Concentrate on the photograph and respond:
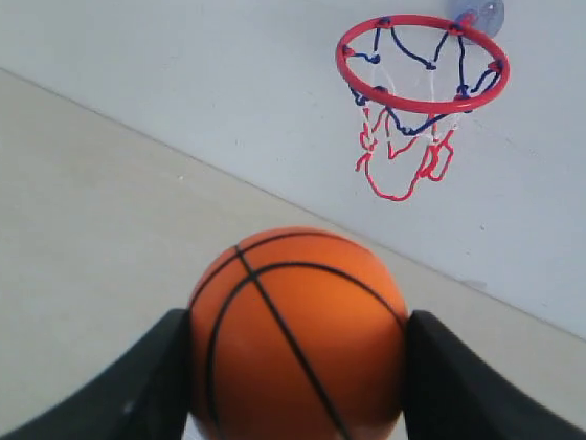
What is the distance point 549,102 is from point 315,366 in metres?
0.327

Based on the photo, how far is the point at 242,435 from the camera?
10.4cm

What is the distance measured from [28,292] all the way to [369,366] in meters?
0.408

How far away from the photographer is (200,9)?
18.85 inches

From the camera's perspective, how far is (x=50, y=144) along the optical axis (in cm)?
60.8

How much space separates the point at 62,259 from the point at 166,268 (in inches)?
3.65

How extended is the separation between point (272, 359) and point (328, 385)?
0.039ft

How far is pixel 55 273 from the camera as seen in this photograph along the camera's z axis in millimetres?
455

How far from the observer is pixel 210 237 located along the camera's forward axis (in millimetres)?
506

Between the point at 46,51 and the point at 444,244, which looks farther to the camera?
the point at 46,51

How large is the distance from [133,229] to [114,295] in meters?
0.084

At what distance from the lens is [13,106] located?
0.670 m

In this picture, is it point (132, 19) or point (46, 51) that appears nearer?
point (132, 19)

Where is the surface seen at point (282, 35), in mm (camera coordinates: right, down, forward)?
(-9, -160, 445)

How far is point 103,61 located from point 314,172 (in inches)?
11.39

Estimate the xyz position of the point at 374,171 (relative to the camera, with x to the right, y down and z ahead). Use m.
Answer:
(0.074, -0.044, 0.468)

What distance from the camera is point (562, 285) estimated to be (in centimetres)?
42.7

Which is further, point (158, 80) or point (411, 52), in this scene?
point (158, 80)

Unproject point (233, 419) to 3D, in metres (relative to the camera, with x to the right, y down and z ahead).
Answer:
(-0.012, 0.040, 0.104)

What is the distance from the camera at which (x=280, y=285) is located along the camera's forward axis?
104 millimetres

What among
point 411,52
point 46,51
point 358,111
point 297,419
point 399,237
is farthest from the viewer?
point 46,51

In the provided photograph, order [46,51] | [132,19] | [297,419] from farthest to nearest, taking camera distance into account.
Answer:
1. [46,51]
2. [132,19]
3. [297,419]

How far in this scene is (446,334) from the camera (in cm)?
10.5
